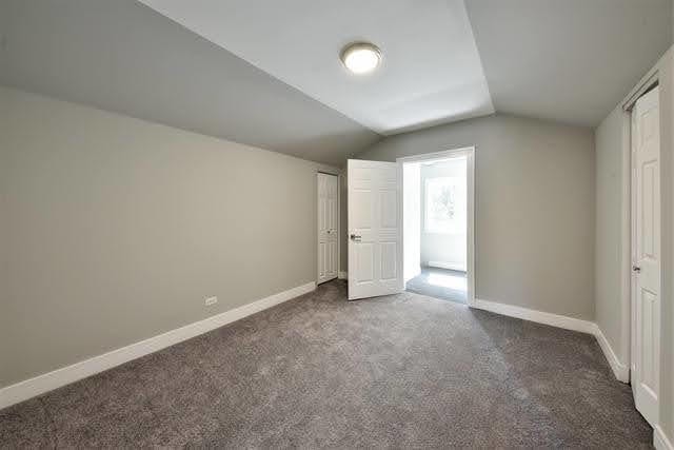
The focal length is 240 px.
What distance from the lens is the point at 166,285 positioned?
94.1 inches

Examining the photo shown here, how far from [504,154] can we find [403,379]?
9.10ft

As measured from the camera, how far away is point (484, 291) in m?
3.10

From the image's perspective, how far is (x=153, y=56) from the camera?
1.64 m

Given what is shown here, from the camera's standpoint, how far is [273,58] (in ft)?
6.01

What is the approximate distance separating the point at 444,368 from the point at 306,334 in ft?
4.36

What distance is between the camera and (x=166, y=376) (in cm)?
191

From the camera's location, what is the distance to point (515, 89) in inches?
86.5

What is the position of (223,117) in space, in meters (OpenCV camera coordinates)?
(-1.14, -1.09, 2.45)

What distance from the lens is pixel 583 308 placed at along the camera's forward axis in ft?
8.33

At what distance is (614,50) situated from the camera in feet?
4.59

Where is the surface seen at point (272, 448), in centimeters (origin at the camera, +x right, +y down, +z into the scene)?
(-35, 121, 132)

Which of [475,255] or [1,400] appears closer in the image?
[1,400]

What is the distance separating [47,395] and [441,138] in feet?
14.9

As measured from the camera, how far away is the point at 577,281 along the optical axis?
8.43 ft

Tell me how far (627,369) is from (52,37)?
14.2 feet

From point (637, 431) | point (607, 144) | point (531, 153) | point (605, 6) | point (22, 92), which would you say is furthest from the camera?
point (531, 153)

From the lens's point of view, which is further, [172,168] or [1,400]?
[172,168]

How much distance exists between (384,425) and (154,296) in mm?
2253

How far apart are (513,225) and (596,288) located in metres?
0.94

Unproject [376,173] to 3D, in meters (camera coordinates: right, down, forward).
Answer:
(0.59, -0.77, 3.62)

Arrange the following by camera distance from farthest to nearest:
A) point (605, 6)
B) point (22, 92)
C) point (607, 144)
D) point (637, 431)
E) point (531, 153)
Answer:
point (531, 153), point (607, 144), point (22, 92), point (637, 431), point (605, 6)

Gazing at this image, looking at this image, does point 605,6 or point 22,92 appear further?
point 22,92
